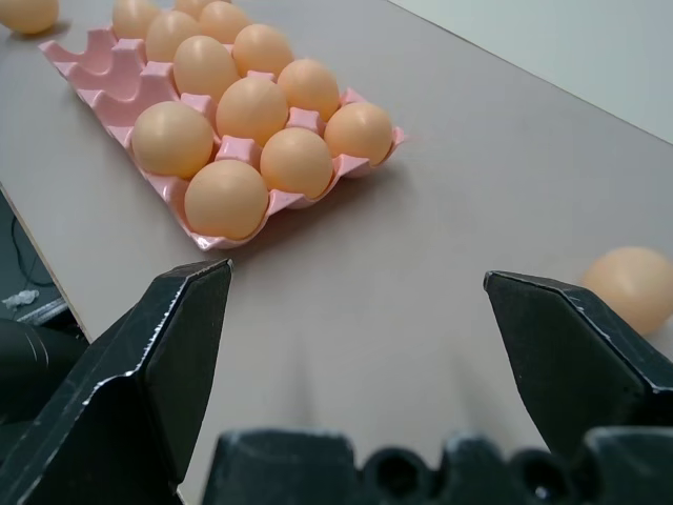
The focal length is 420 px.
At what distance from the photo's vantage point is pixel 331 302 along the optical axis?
0.662 ft

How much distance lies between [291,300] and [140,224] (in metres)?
0.102

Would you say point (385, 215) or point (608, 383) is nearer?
point (608, 383)

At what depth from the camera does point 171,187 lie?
8.22 inches

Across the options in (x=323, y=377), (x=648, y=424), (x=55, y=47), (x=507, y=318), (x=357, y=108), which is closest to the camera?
(x=648, y=424)

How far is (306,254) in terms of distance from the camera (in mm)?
221

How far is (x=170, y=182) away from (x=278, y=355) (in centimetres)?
10.3

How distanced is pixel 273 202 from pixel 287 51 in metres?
0.133

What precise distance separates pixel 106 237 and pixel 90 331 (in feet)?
0.195

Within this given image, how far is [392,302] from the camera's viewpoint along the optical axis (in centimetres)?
20.2

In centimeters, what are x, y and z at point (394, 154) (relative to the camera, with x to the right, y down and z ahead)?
(4.2, -6.3, 27.4)

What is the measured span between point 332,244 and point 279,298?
4.3 cm

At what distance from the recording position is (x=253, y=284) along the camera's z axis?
0.686 feet

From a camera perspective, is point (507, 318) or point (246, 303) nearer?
point (507, 318)

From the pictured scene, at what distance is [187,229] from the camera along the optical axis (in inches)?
8.09

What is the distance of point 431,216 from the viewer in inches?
9.38

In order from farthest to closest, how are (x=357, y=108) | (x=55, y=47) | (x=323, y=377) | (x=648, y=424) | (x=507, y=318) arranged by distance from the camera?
(x=55, y=47) → (x=357, y=108) → (x=323, y=377) → (x=507, y=318) → (x=648, y=424)

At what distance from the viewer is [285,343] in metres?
0.188

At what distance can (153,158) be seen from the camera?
0.208 metres

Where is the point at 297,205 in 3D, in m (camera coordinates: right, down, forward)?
(-0.018, -0.024, 0.222)

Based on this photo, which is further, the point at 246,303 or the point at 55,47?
the point at 55,47

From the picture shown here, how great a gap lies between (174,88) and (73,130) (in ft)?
0.278

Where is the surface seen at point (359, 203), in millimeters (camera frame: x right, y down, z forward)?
(16, -27, 246)
